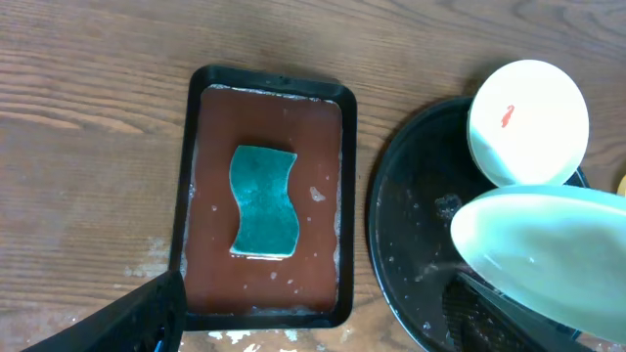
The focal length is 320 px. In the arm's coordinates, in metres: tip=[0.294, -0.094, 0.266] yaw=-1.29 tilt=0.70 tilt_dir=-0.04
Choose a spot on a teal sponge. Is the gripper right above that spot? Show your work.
Teal sponge: pixel (268, 234)
Where the gripper would land: (252, 254)
Gap right in the image ≈ 0.015 m
Gap up in the image ≈ 0.021 m
Image right, in the arm's axes = (cos(yaw), sin(yaw)) = (cos(-1.29), sin(-1.29)) = (0.277, -0.961)
Image up, in the arm's axes = (-sin(yaw), cos(yaw)) = (0.961, 0.277)
Move = gap right × image right + gap up × image up = 0.015 × (0.277, -0.961) + 0.021 × (0.961, 0.277) = (0.024, -0.009) m
Goal = tip + move = (0.294, -0.094) + (0.024, -0.009) = (0.318, -0.103) m
Length of the move = √(0.024² + (-0.009)²) = 0.026 m
Lined up (within 0.02 m)? 0.026 ≥ 0.02, so no
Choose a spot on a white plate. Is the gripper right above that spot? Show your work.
White plate: pixel (524, 253)
Where the gripper would land: (252, 254)
Gap right in the image ≈ 0.268 m
Gap up in the image ≈ 0.002 m
Image right, in the arm's axes = (cos(yaw), sin(yaw)) = (cos(-1.29), sin(-1.29)) = (0.277, -0.961)
Image up, in the arm's axes = (-sin(yaw), cos(yaw)) = (0.961, 0.277)
Move = gap right × image right + gap up × image up = 0.268 × (0.277, -0.961) + 0.002 × (0.961, 0.277) = (0.076, -0.257) m
Goal = tip + move = (0.294, -0.094) + (0.076, -0.257) = (0.370, -0.351) m
Length of the move = √(0.076² + (-0.257)²) = 0.268 m
Lined up (within 0.02 m)? 0.268 ≥ 0.02, so no
